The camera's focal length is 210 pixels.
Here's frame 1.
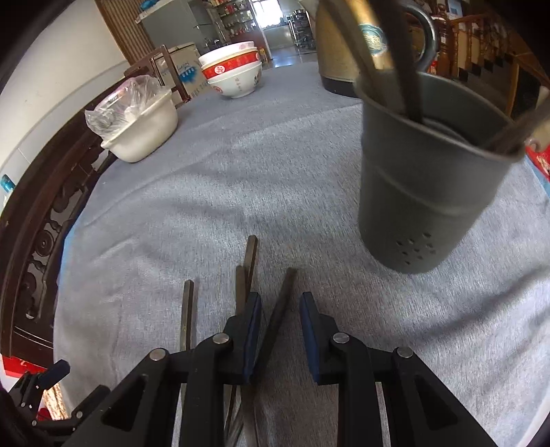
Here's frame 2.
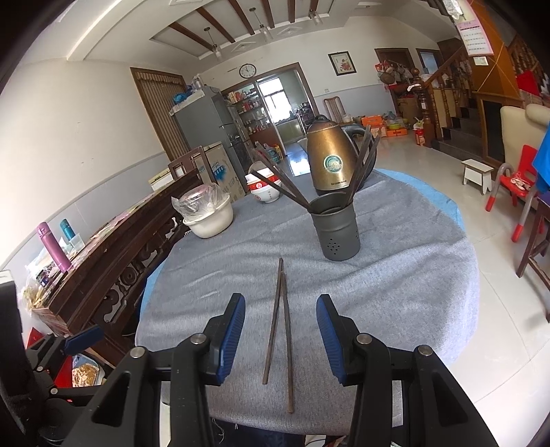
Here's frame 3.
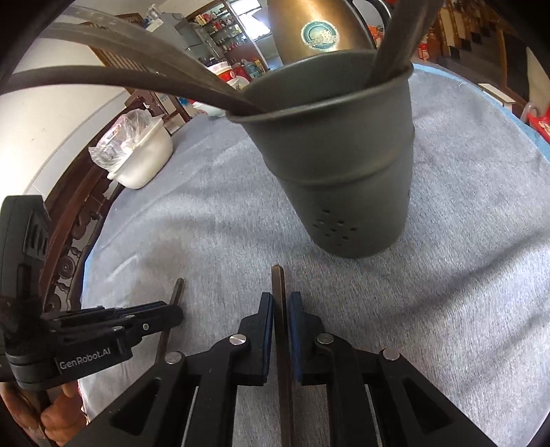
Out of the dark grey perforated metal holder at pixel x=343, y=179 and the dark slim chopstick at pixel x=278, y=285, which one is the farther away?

the dark slim chopstick

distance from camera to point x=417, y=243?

about 11.0 centimetres

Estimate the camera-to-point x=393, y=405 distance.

about 4.1 centimetres

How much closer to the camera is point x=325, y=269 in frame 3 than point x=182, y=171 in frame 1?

11.4 centimetres

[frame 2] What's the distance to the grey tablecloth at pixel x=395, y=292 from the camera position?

about 26.5 centimetres

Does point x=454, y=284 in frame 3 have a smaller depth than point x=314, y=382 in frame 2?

yes

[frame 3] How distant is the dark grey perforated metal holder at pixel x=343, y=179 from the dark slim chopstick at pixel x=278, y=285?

about 8.0 centimetres

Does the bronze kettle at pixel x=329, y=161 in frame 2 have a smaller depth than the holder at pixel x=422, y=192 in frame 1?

no

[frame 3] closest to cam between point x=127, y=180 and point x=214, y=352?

point x=214, y=352

